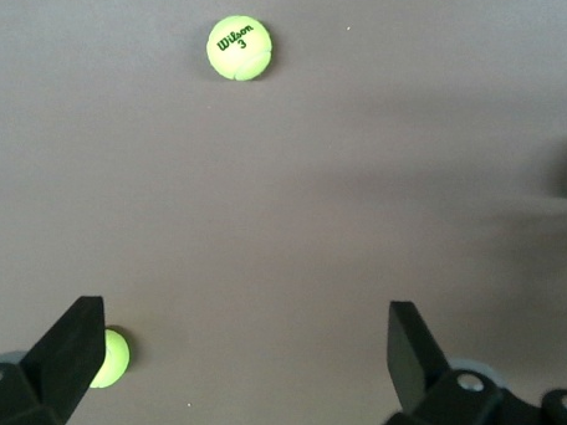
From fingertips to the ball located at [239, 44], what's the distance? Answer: approx 36.7 cm
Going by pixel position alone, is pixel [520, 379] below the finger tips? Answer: yes
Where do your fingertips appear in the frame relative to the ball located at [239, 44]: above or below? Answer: below
